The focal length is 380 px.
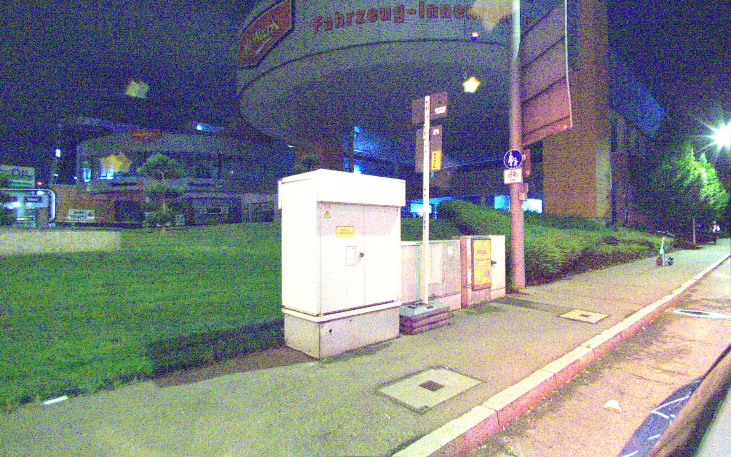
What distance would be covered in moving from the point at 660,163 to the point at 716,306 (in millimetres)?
27715

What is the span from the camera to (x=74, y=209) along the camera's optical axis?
53242mm

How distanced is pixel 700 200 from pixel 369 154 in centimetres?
3458

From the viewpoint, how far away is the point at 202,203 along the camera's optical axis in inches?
2576

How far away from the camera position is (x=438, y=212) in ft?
61.7

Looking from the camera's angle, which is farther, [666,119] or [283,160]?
[283,160]

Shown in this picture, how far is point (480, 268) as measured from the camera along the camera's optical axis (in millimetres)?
6755

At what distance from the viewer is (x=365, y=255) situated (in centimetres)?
434

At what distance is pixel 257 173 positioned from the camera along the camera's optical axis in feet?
208

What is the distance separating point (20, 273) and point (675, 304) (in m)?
10.8

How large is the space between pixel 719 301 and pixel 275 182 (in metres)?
50.4

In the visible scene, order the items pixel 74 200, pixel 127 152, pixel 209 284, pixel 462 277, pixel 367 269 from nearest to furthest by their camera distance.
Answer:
pixel 367 269 < pixel 209 284 < pixel 462 277 < pixel 127 152 < pixel 74 200

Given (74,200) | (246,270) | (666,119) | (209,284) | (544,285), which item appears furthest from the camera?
(74,200)

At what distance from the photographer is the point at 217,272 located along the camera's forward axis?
6566mm

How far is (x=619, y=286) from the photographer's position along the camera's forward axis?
8.51 meters

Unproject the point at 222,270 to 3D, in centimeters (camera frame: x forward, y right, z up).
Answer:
(672, -247, -79)

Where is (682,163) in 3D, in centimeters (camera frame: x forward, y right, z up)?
(2822, 2403, 439)

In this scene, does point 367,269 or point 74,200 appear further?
point 74,200

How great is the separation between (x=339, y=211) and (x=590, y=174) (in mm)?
25111

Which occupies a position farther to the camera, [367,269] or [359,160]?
[359,160]

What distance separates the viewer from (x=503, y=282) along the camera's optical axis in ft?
24.2

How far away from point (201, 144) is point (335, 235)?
49.8 metres

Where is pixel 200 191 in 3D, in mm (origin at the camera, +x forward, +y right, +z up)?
(57670, -24467, 4806)
